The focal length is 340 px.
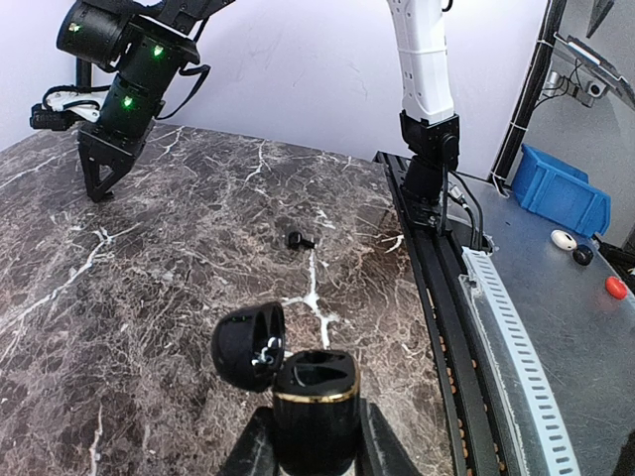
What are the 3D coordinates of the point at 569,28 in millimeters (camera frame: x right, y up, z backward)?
(604, 491, -522)

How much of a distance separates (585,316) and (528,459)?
0.901ft

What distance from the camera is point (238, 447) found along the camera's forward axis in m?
0.068

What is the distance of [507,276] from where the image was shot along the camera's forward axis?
397 millimetres

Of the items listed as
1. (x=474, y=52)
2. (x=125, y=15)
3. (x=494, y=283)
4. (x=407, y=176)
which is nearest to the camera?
(x=125, y=15)

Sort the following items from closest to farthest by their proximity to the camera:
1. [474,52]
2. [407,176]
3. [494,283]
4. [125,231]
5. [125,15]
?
[125,15], [125,231], [494,283], [407,176], [474,52]

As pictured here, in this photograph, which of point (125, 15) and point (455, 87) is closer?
point (125, 15)

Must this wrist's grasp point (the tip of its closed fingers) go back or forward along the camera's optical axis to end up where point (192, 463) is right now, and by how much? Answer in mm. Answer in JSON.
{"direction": "forward", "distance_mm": 72}

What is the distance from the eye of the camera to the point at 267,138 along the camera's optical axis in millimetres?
718

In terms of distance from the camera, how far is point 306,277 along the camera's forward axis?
330 millimetres

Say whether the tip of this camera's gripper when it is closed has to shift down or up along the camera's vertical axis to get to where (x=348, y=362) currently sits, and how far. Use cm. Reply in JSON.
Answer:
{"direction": "up", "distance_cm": 2.3}

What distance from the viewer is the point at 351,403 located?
0.072 metres

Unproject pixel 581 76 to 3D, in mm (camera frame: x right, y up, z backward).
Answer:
(702, 419, -610)

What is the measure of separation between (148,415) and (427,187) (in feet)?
1.522

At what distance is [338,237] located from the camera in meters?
0.400

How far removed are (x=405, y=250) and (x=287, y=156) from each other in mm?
288

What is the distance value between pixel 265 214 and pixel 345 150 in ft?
1.236

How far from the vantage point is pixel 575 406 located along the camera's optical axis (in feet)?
0.756

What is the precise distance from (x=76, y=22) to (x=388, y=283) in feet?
1.295

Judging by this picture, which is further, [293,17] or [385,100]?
[385,100]

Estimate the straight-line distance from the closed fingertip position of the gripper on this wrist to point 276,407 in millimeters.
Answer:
27

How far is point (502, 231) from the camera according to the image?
0.509m

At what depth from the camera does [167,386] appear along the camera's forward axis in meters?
0.204

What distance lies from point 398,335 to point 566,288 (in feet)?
1.061

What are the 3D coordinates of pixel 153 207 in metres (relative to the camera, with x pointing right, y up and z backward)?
(-0.186, 0.038, -0.376)

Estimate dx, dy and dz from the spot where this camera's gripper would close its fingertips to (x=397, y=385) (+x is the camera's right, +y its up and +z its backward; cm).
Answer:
(6.6, -5.9, -14.9)
